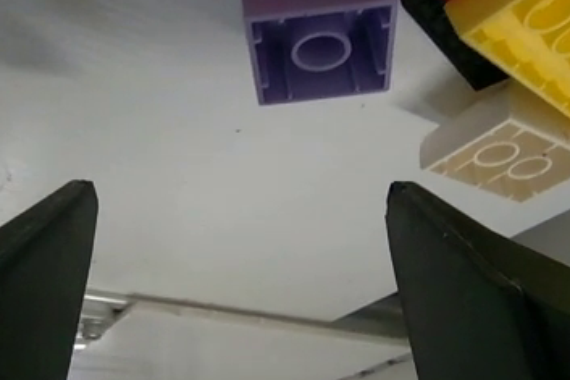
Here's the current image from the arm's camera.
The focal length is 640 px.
Prompt: A puck slides from the cream brick located at column 512, row 147 horizontally toward the right border of the image. Will it go over the image's central vertical line?
Response: no

Prompt: Which way, right or left in the image, would the cream brick located at column 512, row 147 be shoved if the pale purple brick located at column 318, row 41 were pushed straight into it?
Response: right

